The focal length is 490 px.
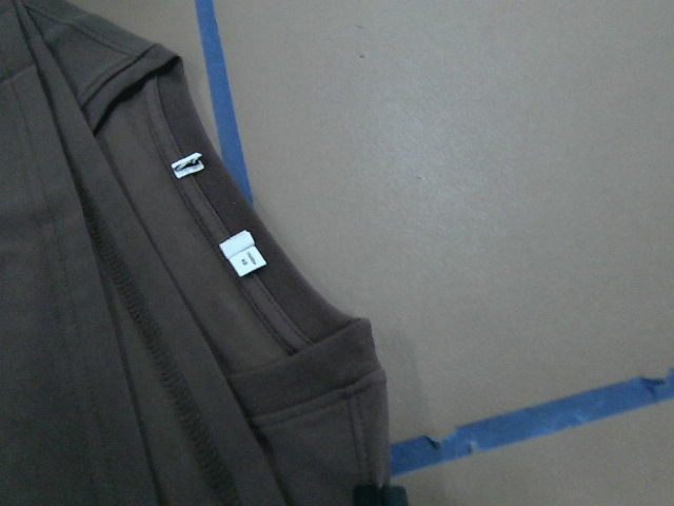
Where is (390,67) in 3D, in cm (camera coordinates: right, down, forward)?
(2.6, -9.2, 24.5)

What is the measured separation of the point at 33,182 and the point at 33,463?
0.123m

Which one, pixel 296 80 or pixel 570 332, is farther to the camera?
pixel 296 80

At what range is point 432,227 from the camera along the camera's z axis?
206 millimetres

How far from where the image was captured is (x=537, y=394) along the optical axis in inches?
6.87

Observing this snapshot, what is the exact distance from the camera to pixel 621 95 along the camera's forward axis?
0.746 ft

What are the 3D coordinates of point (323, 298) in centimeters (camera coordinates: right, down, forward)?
(-0.6, 1.9, 19.4)

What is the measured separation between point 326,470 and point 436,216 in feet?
0.357

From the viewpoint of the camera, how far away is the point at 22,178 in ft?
0.746

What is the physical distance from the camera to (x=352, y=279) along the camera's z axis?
0.651 feet

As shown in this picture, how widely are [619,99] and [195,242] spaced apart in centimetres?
20.5

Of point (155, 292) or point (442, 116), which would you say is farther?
point (442, 116)

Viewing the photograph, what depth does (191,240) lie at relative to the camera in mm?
210

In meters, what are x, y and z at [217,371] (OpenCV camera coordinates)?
(-0.046, 0.046, 0.185)

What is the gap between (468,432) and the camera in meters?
0.171

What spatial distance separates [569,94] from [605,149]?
0.109 ft

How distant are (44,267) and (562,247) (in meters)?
0.219

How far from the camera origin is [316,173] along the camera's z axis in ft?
0.727

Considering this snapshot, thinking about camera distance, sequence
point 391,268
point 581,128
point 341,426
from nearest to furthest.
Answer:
point 341,426 → point 391,268 → point 581,128

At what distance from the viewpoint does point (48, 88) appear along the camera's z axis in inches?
9.71

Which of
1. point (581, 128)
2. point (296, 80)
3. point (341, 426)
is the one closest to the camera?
point (341, 426)

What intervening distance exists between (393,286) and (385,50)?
5.09 inches
